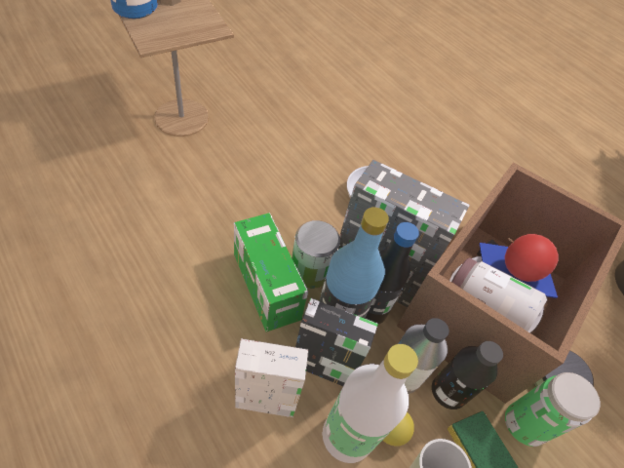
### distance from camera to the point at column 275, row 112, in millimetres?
Approx. 1139 mm

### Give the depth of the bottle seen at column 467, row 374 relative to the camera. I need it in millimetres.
Approx. 695 mm

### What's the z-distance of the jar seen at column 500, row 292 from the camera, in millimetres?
Approx. 733 mm

